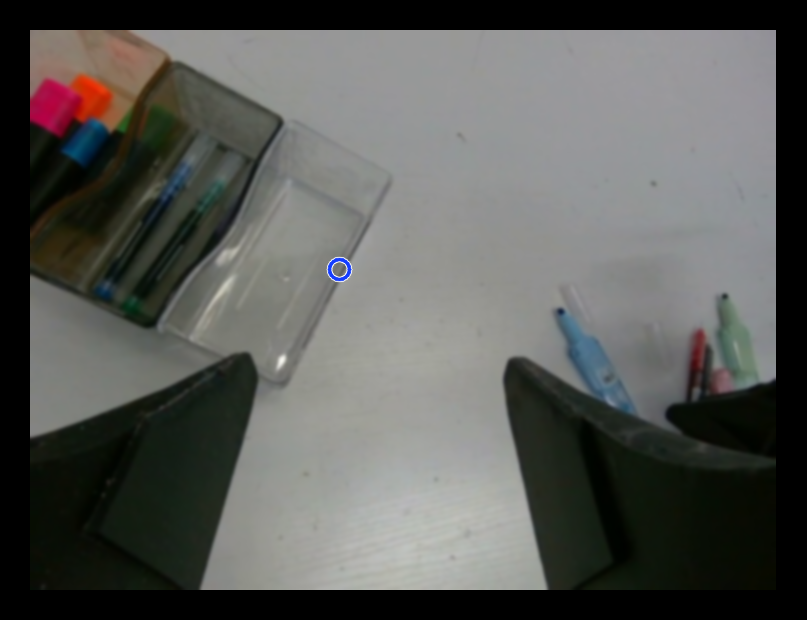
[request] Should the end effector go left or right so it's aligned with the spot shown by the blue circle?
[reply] left
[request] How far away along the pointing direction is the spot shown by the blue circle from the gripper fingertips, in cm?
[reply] 17.0
